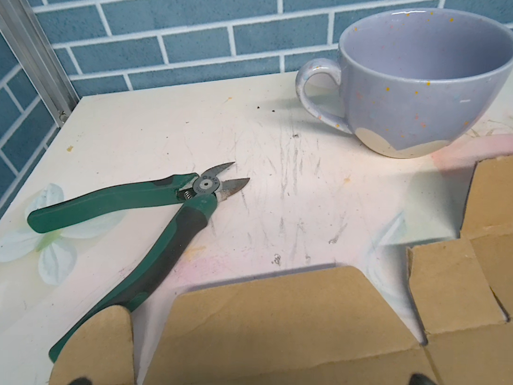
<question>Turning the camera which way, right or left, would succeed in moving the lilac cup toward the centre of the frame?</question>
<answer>Right.</answer>
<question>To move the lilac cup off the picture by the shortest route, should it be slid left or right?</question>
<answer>Right.</answer>
